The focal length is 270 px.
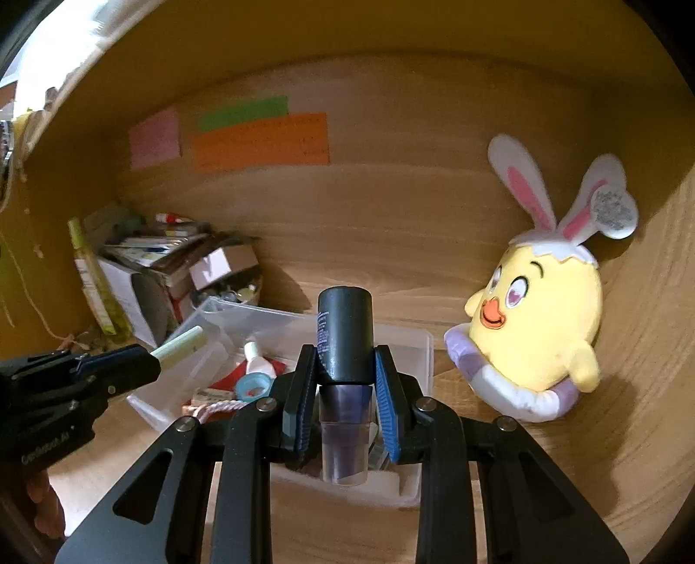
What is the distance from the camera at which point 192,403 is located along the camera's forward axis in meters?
0.21

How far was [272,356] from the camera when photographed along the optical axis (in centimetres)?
32.0

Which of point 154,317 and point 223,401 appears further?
point 154,317

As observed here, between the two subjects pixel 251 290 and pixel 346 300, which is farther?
pixel 251 290

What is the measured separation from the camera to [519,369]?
181 mm

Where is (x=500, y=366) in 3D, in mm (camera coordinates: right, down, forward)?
(135, 67, 194)

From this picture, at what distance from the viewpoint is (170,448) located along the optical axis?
53mm

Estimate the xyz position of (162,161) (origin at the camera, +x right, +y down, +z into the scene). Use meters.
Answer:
(-0.298, -0.210, 0.334)

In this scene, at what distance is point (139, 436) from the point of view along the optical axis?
0.669ft

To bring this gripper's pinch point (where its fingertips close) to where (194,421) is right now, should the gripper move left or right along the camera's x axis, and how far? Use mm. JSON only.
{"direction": "left", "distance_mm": 47}

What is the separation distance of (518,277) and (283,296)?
0.33 metres

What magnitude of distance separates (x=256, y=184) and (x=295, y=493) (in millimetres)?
357

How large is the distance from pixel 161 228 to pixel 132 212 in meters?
0.13

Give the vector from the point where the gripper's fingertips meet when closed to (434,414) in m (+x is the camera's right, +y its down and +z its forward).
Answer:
(0.027, 0.003, -0.056)

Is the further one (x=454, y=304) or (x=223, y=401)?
(x=454, y=304)

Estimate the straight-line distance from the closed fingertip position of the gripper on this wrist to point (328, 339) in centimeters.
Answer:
2.3

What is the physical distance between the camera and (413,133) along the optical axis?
0.25m

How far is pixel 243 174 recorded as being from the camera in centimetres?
32.2

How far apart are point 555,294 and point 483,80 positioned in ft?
0.74

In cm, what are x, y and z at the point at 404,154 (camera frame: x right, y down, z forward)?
(6.8, -14.7, 26.4)

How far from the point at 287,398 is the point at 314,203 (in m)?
0.28

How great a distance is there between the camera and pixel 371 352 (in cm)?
11.4

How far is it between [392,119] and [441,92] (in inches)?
2.55

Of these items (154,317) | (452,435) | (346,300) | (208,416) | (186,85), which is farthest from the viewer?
(154,317)

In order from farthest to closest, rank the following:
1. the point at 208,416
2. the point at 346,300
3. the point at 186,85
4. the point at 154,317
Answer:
the point at 154,317, the point at 186,85, the point at 208,416, the point at 346,300

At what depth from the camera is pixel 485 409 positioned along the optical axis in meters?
0.24

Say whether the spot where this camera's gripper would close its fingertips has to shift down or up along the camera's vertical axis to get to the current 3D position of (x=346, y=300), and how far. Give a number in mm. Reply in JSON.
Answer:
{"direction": "up", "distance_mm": 31}
